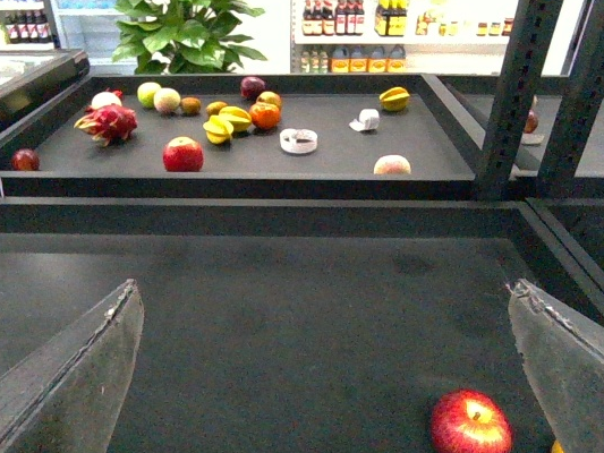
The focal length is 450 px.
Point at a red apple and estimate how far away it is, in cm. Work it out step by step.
Position in the image: (470, 426)
Opposite edges: (431, 422), (508, 422)
Span in pixels = 508 − 431 = 77 px
Actual span ≈ 7.8 cm
Distance from the camera = focal length × actual span ÷ span in pixels = 450 × 7.8 ÷ 77 = 45.6 cm
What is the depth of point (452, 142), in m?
1.18
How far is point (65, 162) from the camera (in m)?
1.08
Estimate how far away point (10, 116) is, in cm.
119.1
